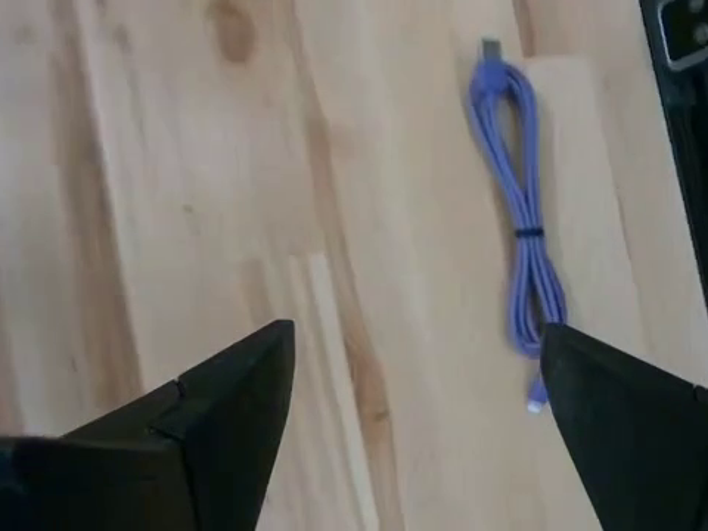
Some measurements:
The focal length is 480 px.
Depth reading at the point at (373, 49)? Roughly is fine. Don't use digits. Answer: Two hundred forty-nine millimetres.
Depth of the point at (127, 220) from the viewer? Roughly is fine. Don't use digits. Answer: Two hundred twelve millimetres.
Say whether the point at (452, 496) sits closer to the lens than the point at (204, 421) does. (Y/N) Answer: N.
Between the point at (404, 314) and the point at (452, 496), what's the distance? Roughly is fine. Don't use digits. Answer: Ninety-five millimetres.
For the point at (404, 314) and the point at (598, 460), which is farther from the camera? Answer: The point at (404, 314).
More than 600 millimetres between the camera and the point at (624, 90)? (Y/N) Answer: N.
